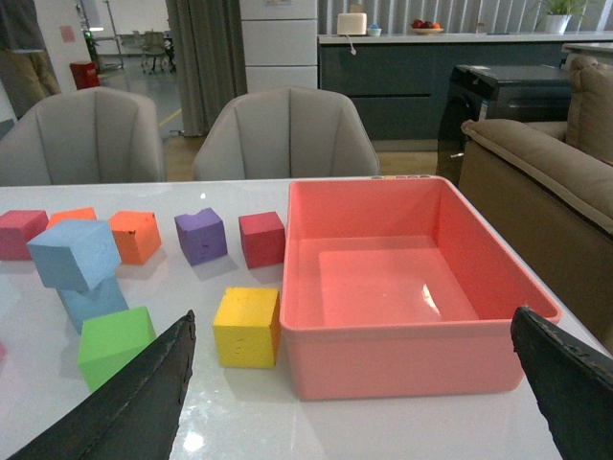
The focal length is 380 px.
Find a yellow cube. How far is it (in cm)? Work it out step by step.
Location: (245, 325)
Endpoints: (246, 287), (246, 366)
Apparent size = 366 − 287 = 79 px
Actual size ≈ 8.4 cm
Depth = focal length × actual size / apparent size = 380 × 8.4 / 79 = 40.4 cm
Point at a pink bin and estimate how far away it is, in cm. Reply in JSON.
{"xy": [405, 289], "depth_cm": 52.3}
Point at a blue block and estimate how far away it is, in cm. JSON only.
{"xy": [75, 254], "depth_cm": 39.6}
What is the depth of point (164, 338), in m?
0.09
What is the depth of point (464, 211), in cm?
52.3
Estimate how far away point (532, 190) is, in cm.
125.8
